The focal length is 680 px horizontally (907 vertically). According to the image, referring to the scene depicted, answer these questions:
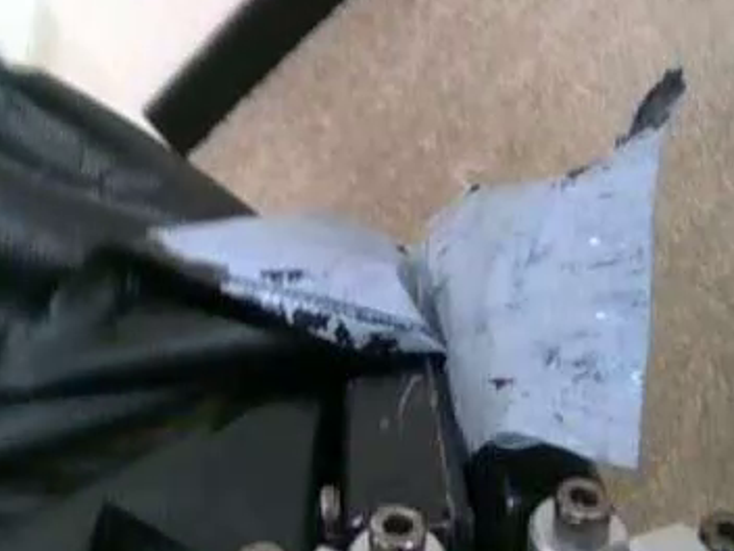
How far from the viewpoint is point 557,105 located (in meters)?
0.402

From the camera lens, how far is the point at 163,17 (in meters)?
0.562

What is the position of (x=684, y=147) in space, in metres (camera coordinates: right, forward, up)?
(0.157, 0.343, 0.047)

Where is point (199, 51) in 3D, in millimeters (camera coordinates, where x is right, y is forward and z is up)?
(-145, 586, 142)

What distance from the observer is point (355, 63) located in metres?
0.534

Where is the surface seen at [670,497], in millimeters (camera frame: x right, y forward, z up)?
(126, 279, -70)

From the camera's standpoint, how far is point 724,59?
1.142 ft

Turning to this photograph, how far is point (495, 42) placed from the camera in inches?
17.71

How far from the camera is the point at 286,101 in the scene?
0.573 m

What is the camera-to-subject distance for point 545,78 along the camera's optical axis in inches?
16.36

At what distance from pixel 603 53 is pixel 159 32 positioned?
35.7 centimetres

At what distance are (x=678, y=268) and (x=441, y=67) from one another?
0.209 m

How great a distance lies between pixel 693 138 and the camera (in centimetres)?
34.2

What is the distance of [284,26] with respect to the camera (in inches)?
22.84
